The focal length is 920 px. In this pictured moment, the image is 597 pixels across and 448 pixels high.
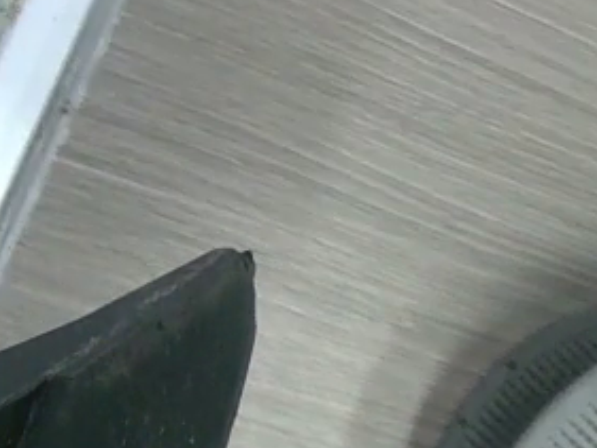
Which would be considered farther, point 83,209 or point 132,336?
point 83,209

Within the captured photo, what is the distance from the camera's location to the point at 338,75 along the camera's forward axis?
367mm

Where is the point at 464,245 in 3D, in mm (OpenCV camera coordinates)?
(68, 9, 377)

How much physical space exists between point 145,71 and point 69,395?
0.272 metres

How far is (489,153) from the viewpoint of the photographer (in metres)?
0.376

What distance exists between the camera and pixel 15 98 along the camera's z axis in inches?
14.05

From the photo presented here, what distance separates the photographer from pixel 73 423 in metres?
0.100

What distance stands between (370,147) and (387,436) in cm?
11.6

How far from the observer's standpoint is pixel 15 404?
0.092 m

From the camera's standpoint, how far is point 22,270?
359mm

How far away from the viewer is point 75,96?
357 mm

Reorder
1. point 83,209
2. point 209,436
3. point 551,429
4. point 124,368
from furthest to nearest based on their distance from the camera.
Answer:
1. point 83,209
2. point 551,429
3. point 209,436
4. point 124,368

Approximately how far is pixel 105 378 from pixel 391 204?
274mm

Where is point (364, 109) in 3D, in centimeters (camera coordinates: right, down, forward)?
(2.7, -4.6, 36.9)

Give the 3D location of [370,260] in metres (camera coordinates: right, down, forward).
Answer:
(0.030, 0.014, 0.373)

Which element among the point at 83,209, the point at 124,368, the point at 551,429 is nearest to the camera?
the point at 124,368

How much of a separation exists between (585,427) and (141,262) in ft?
0.565

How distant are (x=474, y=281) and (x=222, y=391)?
25.2 centimetres

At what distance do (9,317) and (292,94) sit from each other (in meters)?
0.126

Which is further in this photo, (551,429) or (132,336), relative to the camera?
(551,429)

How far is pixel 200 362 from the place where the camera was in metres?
0.132

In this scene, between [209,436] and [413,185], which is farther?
[413,185]

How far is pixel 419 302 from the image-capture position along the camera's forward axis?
0.376 meters
